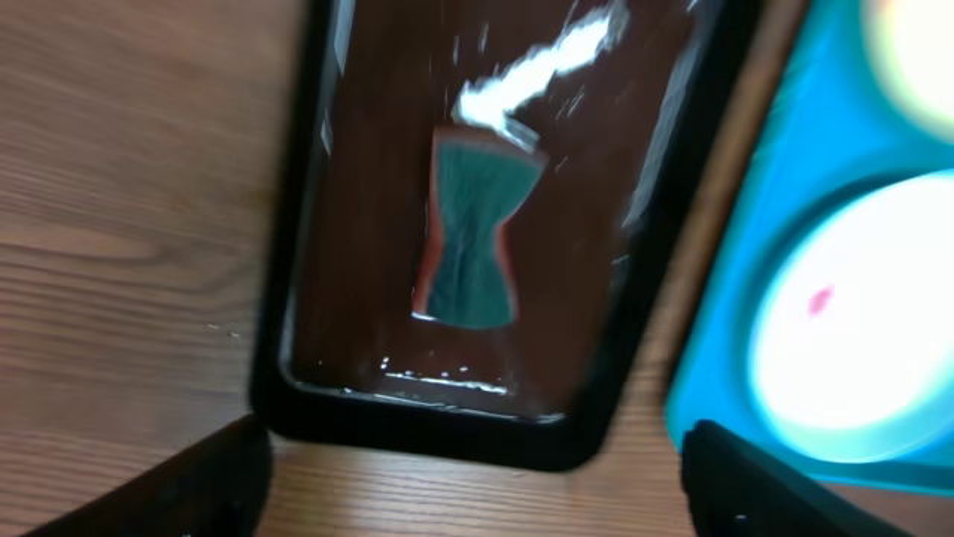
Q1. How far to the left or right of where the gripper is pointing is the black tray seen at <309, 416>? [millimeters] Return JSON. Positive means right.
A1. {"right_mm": -89}

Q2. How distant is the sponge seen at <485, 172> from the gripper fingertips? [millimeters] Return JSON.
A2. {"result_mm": 160}

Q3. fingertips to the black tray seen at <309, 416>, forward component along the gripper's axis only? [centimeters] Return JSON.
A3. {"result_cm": 12}

